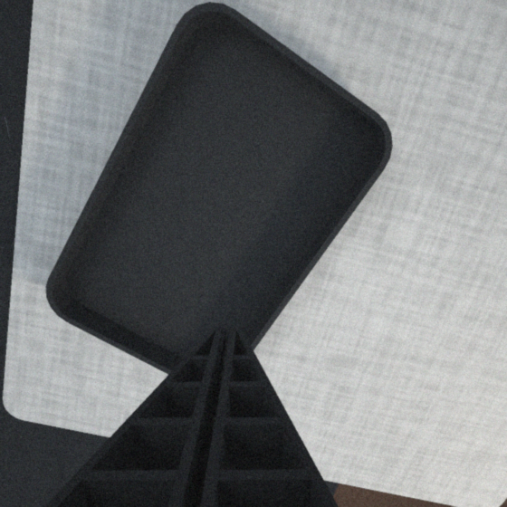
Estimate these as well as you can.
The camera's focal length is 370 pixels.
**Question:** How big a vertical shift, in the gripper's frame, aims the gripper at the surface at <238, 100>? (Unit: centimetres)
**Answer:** Just 8.9 centimeters up.

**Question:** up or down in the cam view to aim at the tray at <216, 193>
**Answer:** Direction: up.

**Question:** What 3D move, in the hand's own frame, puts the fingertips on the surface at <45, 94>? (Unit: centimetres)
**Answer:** Move the gripper 12.0 centimeters left, 9.2 centimeters up and 13.4 centimeters forward.

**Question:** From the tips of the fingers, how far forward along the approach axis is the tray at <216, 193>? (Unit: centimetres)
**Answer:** 13.2 centimeters or so.

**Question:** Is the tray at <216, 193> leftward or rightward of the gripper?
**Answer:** left

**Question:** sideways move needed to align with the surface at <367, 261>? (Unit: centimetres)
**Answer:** 8.9 centimeters right, approximately.

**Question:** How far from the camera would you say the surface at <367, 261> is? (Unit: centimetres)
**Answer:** Around 26.3 centimeters.

